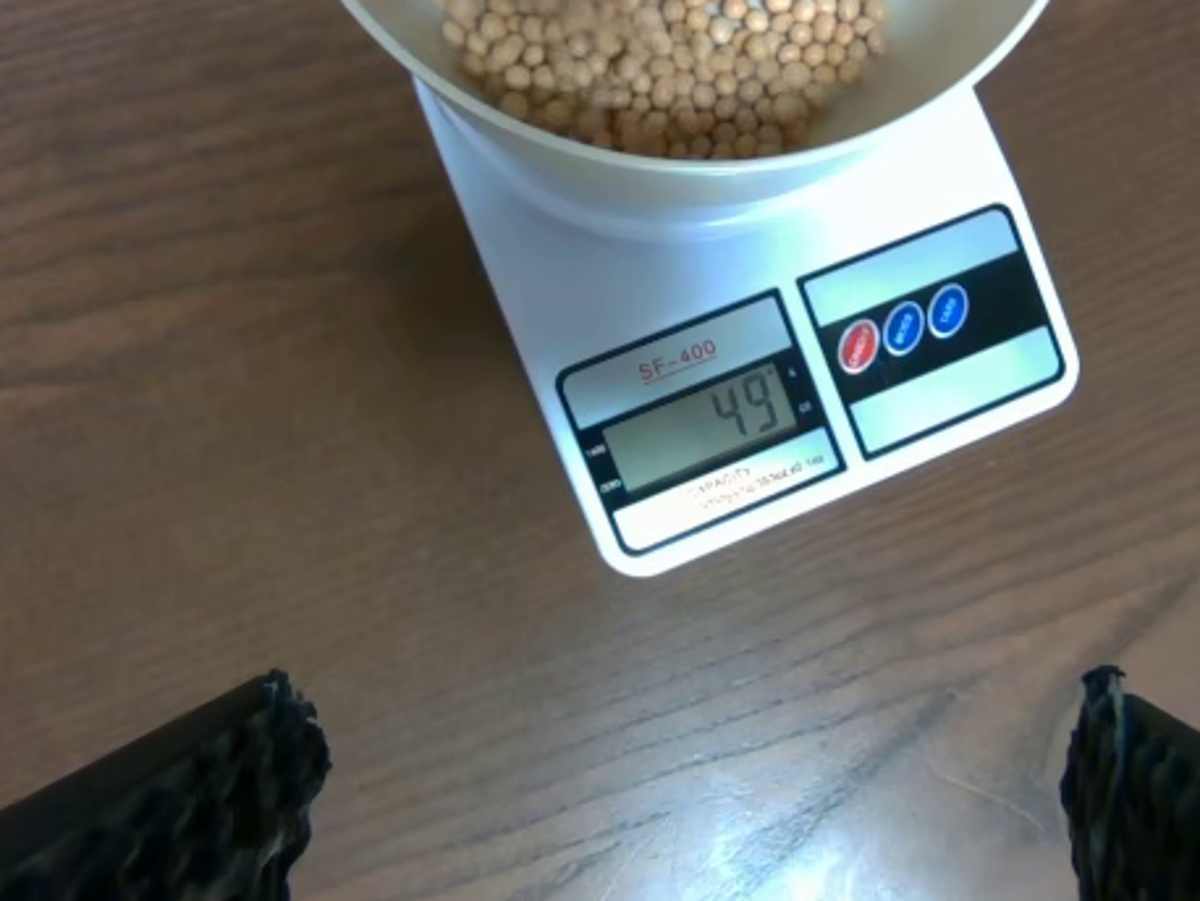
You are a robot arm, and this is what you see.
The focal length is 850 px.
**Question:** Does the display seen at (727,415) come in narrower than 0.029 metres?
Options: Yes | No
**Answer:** Yes

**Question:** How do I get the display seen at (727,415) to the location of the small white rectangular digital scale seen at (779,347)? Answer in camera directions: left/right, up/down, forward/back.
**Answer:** Right: 0.015 metres, up: 0.020 metres and forward: 0.002 metres

